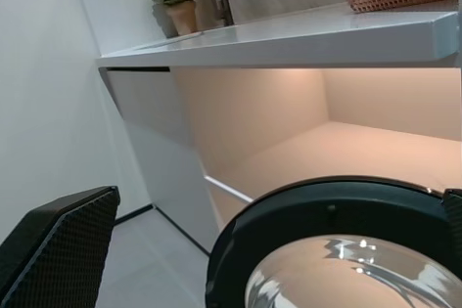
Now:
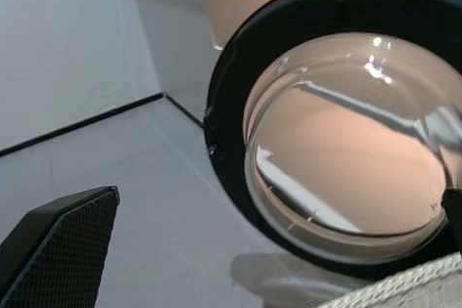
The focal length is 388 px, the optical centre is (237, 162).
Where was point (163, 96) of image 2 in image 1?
[153, 207]
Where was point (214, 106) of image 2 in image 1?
[215, 284]
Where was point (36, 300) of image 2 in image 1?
on the gripper
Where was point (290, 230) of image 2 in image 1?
out of view
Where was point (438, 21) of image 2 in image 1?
[423, 229]
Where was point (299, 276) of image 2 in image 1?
out of view
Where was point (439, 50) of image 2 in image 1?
[428, 252]
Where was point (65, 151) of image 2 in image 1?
hidden
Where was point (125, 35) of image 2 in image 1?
[115, 153]
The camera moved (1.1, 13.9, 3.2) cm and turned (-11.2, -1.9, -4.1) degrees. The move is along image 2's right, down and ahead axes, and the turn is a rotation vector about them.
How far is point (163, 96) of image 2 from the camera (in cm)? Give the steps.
Match in image 1: (153, 207)
Lens distortion: small
With the camera's turn undone = (153, 207) rotated by (11.2, 1.9, 4.1) degrees = (166, 125)
Disparity in y = 125 - 96 = 29 px
Pixels from centre = 125 - 162 = -37 px
Depth = (focal length * move down - pixels from centre * move ahead) / disparity = (388 * 13.9 - (-37) * 3.2) / 29 = (5393.2 - (-118.4)) / 29 = 5511.6 / 29 = 190.1 cm
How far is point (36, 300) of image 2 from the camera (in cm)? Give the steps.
Match in image 1: it moves with the camera, so can't triangulate
Estimated depth: about 6.9 cm
